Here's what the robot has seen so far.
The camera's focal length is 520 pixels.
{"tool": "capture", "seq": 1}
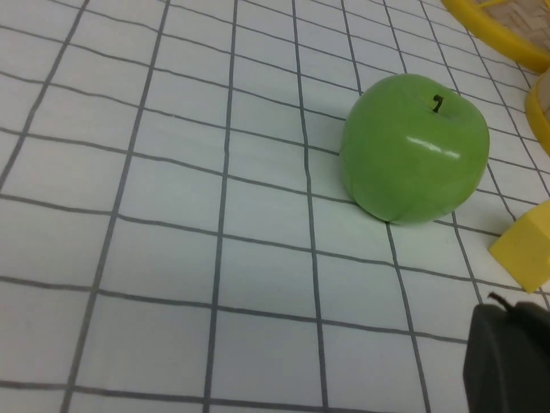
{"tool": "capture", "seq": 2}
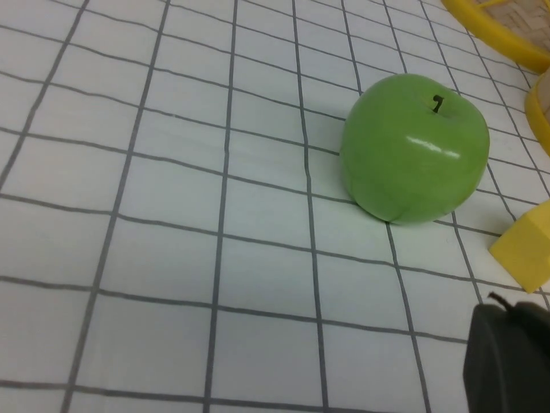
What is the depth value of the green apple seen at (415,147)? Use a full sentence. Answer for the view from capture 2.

The green apple seen at (415,147) is at a depth of 23.7 cm.

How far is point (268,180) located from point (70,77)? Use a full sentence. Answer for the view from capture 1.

distance from point (268,180) to point (70,77) is roughly 11.2 cm

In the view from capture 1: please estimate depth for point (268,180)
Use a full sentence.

From where the picture was taken, point (268,180) is about 26.8 cm away.

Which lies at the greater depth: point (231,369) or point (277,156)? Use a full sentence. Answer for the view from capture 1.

Between point (277,156) and point (231,369), the one that lies farther from the camera is point (277,156).

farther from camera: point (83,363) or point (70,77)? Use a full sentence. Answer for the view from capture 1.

Of point (83,363) and point (70,77), the one sitting further away is point (70,77).

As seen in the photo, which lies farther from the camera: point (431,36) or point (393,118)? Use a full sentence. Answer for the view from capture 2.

As for point (431,36) and point (393,118), the farther away is point (431,36).

